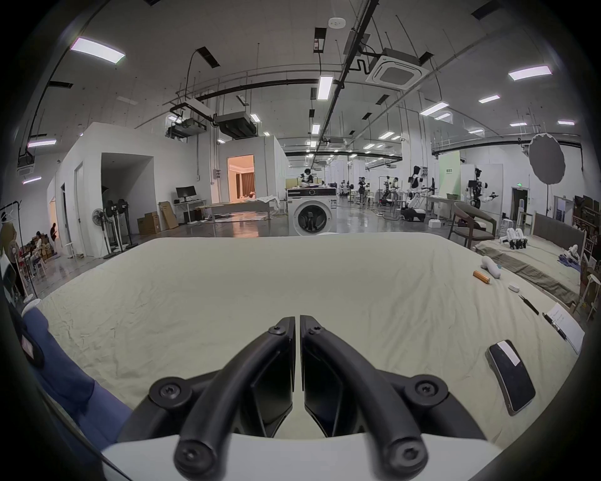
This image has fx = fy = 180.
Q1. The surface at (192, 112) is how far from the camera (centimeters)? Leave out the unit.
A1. 454.9

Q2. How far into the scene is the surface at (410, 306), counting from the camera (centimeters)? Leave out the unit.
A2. 35.2

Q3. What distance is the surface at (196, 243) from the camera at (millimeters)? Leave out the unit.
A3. 924

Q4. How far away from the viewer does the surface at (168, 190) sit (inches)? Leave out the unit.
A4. 183.0

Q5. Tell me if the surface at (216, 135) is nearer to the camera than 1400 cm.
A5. yes

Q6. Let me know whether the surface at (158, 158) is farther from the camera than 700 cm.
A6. no

